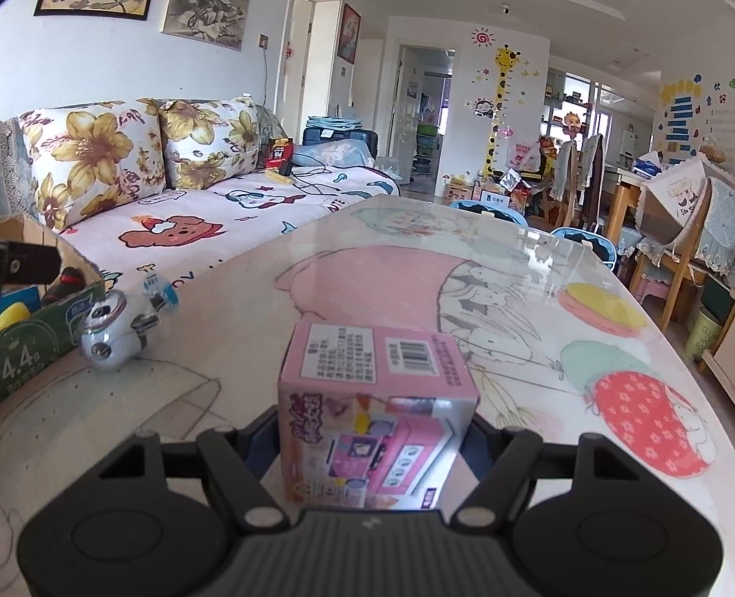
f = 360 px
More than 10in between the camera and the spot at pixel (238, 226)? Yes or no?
Yes.
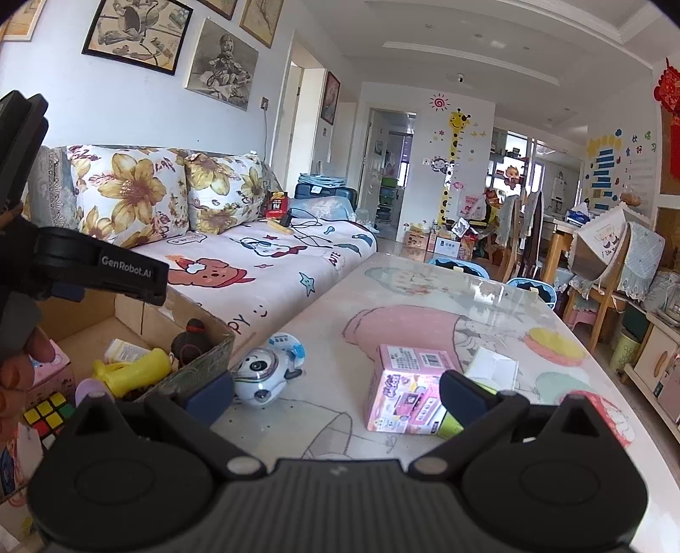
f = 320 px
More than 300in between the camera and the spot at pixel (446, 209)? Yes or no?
No.
